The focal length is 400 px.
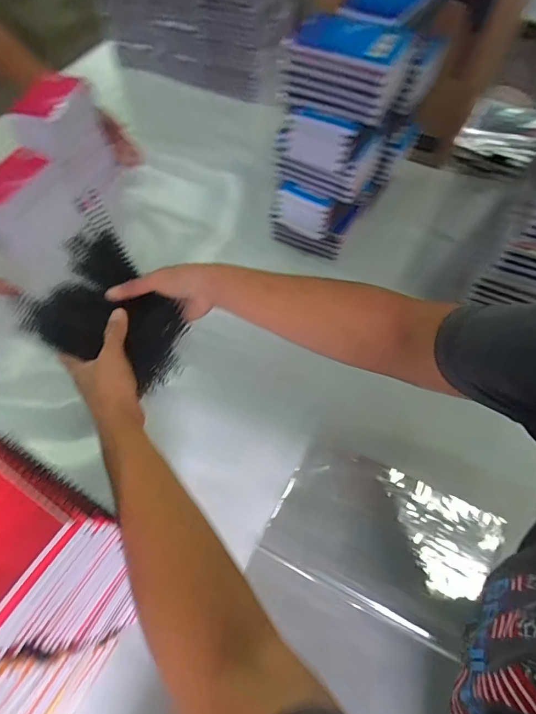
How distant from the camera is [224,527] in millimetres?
484

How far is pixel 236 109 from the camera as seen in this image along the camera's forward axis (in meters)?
0.94

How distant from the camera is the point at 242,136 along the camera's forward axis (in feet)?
2.99

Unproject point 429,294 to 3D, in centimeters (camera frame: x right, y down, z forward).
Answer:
(28.9, -10.7, 77.5)

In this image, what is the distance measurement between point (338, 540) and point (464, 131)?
2.402ft

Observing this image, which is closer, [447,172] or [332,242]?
[332,242]

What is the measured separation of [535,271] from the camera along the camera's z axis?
1.716 ft

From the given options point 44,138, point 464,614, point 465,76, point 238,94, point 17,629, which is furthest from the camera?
point 238,94

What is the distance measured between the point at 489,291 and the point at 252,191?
49.7 centimetres

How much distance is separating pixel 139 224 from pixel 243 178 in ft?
0.80

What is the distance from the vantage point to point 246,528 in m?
0.49

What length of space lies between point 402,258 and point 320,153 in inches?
10.29

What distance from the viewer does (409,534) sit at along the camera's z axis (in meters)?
0.49

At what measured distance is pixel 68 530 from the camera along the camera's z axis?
222 mm

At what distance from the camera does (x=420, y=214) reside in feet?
2.58

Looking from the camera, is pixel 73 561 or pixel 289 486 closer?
pixel 73 561

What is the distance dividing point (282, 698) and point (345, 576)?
27.4cm

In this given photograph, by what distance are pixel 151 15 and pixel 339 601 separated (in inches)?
47.21

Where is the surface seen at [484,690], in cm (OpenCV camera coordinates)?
(12.7, 19.7, 22.8)

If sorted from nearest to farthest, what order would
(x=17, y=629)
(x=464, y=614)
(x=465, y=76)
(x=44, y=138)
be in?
(x=17, y=629)
(x=464, y=614)
(x=44, y=138)
(x=465, y=76)

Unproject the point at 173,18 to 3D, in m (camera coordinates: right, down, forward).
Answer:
(-0.207, -0.708, 0.914)

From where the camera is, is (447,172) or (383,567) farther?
(447,172)

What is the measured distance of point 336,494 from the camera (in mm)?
514
